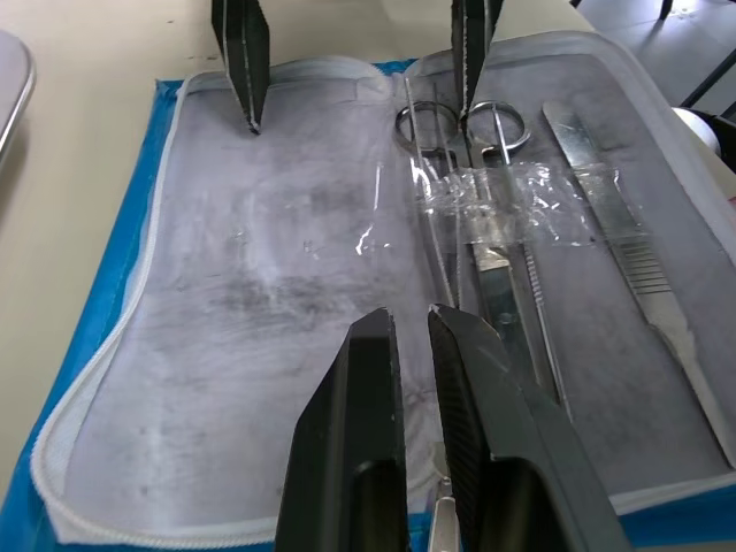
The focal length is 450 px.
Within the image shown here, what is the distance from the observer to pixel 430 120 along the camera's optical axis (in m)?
0.158

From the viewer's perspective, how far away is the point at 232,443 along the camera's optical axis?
106 mm

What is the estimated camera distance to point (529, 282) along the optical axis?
12.2cm

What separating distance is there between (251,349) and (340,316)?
25 millimetres

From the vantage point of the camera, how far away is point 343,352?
0.252ft

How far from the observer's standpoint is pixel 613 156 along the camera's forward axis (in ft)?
0.474

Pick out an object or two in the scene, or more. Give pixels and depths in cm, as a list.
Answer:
- instruments (495, 246): 12.9 cm

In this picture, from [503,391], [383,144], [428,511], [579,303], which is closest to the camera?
[503,391]

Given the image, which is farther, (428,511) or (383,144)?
(383,144)

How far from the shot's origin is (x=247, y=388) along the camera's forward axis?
113 mm

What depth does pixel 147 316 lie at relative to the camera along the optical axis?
12.4cm

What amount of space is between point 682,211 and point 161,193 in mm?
163

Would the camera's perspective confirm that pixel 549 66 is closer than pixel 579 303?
No

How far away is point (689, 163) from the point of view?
14.0 cm

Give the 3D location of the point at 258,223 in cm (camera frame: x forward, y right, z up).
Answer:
(14.1, -3.5, 1.6)

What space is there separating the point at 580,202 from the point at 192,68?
166mm

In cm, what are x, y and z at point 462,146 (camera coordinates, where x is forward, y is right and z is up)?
(15.0, 3.1, 4.3)

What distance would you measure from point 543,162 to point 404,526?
121 millimetres
